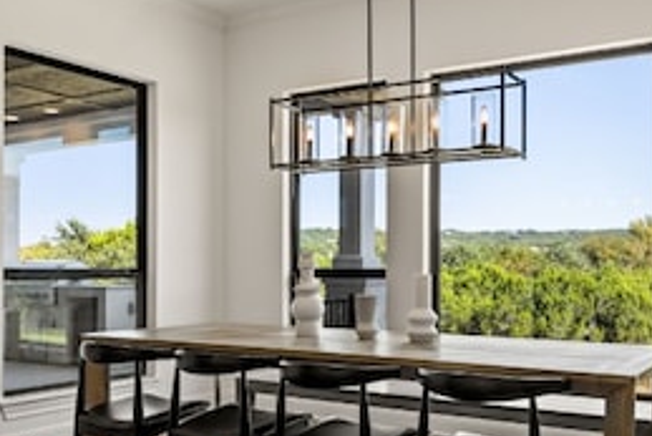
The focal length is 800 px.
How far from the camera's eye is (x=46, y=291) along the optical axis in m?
4.86

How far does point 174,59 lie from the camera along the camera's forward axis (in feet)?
18.8

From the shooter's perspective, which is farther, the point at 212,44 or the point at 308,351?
the point at 212,44

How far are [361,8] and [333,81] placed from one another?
0.51 meters

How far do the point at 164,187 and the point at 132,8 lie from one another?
3.92 feet

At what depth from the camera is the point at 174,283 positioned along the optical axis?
5663 millimetres

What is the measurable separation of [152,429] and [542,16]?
327cm

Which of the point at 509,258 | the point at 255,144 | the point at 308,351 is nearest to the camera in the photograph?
the point at 308,351

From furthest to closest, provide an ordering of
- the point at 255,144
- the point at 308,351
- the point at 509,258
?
the point at 255,144 → the point at 509,258 → the point at 308,351

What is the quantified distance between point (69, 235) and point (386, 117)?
7.77 feet

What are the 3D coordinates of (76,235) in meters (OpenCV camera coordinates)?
(-1.59, 0.12, 5.09)

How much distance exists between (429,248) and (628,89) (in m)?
1.50

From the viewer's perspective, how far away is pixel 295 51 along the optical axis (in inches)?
229

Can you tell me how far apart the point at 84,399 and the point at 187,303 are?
2120mm

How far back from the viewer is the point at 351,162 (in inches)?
148

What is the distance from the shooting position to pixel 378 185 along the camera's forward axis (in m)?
5.46

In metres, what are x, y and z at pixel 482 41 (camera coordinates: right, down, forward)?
(0.95, -1.07, 5.03)

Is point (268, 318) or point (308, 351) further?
point (268, 318)

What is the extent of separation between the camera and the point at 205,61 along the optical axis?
603 cm

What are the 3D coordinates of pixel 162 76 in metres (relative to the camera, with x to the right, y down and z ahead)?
(-1.14, -0.96, 5.63)

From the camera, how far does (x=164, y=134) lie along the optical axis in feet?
18.5

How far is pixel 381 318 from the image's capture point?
5.34m
